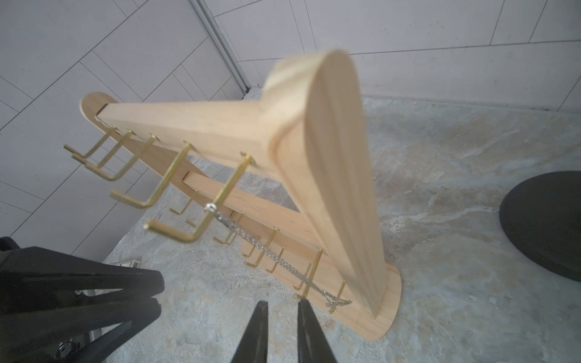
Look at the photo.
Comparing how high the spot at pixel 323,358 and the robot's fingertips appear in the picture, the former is lower.
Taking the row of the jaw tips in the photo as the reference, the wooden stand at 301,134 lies above it.
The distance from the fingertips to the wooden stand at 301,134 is 8.1 cm.
